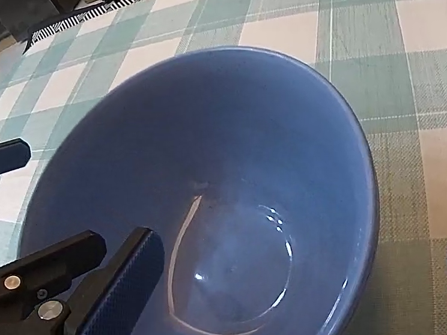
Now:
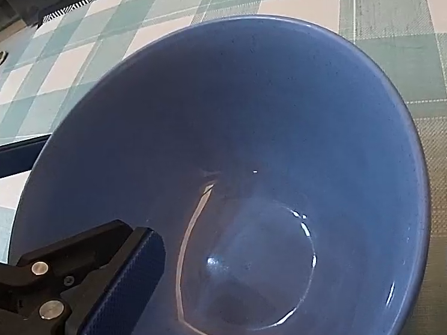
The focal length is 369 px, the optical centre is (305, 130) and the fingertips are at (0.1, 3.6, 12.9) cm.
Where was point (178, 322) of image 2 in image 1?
[171, 318]
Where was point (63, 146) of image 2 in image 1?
[63, 163]
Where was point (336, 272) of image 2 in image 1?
[309, 271]
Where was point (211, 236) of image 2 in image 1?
[200, 241]
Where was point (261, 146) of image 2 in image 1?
[244, 161]
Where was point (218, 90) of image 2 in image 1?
[206, 111]
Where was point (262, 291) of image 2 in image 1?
[246, 289]
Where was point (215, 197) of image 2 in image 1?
[204, 206]
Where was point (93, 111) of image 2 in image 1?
[90, 132]
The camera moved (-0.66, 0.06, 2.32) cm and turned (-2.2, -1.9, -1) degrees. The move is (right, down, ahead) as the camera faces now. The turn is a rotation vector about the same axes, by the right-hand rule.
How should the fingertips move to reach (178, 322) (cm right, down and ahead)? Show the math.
Same point in image 1: (171, 318)
Lens distortion: too large to triangulate
Depth by eye: about 16.3 cm
Right of the camera: about -6.6 cm
Down from the camera: about 9.9 cm
From the fingertips = (right, down, depth) - fingertips = (-6.6, 9.9, 16.3) - (0.1, 3.6, 12.9) = (-6.7, 6.3, 3.4) cm
Would closing now pinch that exact spot? no
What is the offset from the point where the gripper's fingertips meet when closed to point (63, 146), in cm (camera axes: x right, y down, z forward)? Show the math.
Same point in image 1: (63, 163)
Lens distortion: too large to triangulate
Depth by eye: about 14.7 cm
Right of the camera: about -11.5 cm
Down from the camera: about 0.8 cm
From the fingertips = (right, down, depth) - fingertips = (-11.5, 0.8, 14.7) - (0.1, 3.6, 12.9) = (-11.6, -2.8, 1.8) cm
Would closing now pinch that exact spot? no
